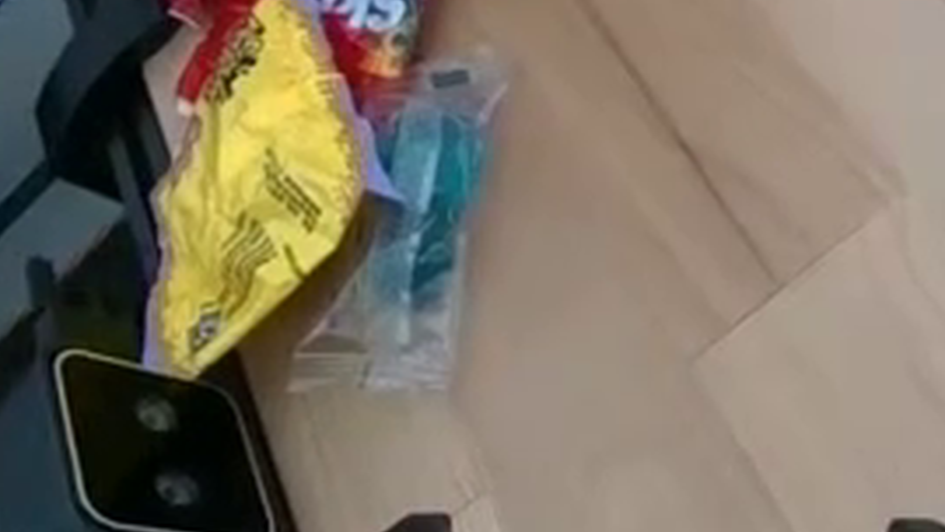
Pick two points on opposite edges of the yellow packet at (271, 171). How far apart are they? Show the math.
Physical size ≈ 7.7 cm
Edges: (179, 373), (328, 48)
Size in pixels = √((328 - 179)² + (373 - 48)²) = 358 px
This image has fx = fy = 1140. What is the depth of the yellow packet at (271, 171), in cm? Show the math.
Depth = focal length · physical size / size in pixels = 1140 · 7.7 / 358 = 24.5 cm
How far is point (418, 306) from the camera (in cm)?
22.9
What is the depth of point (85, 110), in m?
0.324
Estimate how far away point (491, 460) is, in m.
0.215
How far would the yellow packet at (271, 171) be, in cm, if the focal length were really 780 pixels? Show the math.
Depth = focal length · physical size / size in pixels = 780 · 7.7 / 358 = 16.8 cm
